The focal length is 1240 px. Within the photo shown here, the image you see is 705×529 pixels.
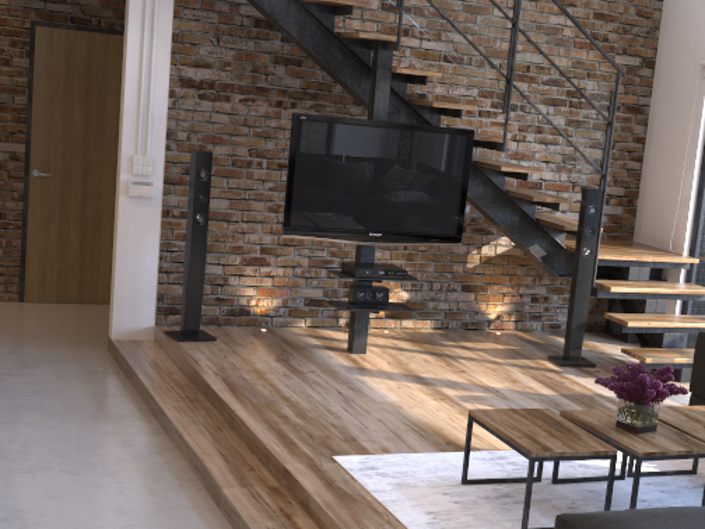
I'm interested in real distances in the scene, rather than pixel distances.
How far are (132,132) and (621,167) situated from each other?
3696 mm

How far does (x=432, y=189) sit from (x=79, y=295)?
3.46m

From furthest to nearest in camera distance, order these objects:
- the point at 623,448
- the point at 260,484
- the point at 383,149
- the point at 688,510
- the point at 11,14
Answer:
the point at 11,14
the point at 383,149
the point at 260,484
the point at 623,448
the point at 688,510

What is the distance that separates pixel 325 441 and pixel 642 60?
4725mm

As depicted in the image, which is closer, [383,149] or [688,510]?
[688,510]

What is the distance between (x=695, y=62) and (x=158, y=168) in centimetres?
390

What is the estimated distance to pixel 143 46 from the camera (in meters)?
8.16

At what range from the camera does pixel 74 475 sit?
5.95 meters

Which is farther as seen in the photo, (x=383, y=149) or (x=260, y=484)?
(x=383, y=149)

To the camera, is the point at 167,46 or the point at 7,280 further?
the point at 7,280

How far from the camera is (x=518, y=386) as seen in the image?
757 centimetres

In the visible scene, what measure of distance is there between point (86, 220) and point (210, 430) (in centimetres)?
392

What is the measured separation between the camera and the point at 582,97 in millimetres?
8183

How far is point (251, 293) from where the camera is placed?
8.67 meters

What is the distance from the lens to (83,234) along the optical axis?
9987 mm

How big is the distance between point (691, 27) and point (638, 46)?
485 mm

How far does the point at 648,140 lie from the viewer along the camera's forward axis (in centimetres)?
948

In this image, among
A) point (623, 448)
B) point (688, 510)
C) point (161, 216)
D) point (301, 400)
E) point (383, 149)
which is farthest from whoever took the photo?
point (161, 216)

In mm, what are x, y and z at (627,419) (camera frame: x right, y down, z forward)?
(1207, 680, 5346)

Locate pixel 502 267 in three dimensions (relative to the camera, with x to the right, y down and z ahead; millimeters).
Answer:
(1131, 25, 9283)

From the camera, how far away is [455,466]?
581 cm

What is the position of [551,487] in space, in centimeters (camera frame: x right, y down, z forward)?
(91, 102, 559)

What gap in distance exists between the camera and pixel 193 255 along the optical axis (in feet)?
26.5
